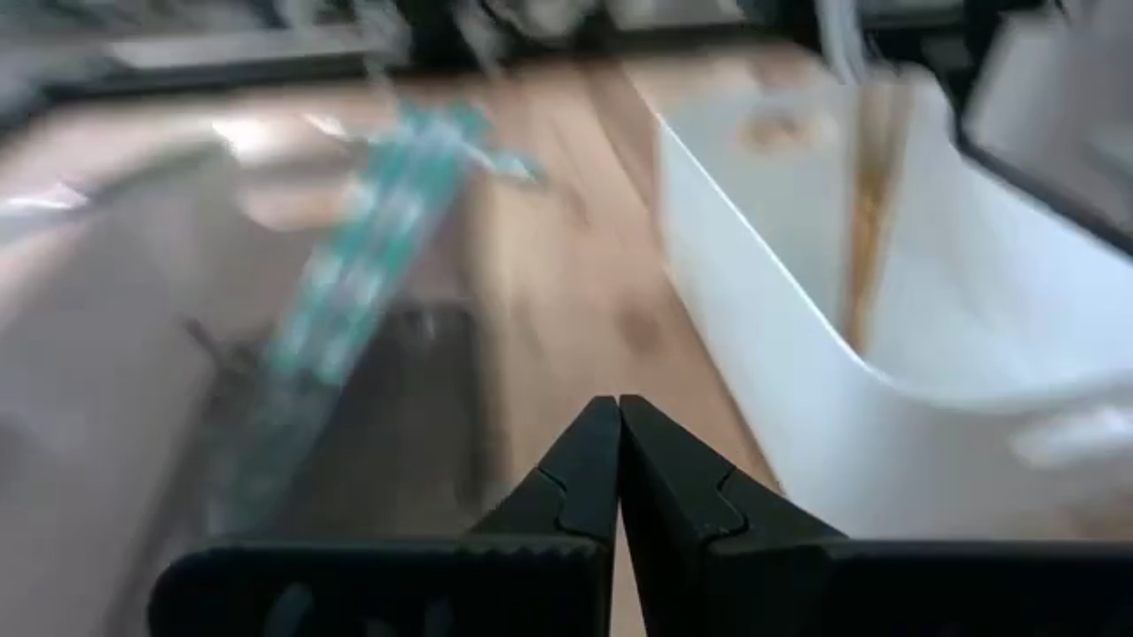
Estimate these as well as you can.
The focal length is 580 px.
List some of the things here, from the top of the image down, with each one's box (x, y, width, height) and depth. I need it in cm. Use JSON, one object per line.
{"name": "white plastic bin", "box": [660, 78, 473, 460], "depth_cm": 22.6}
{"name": "wooden stick", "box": [843, 83, 70, 271], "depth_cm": 26.6}

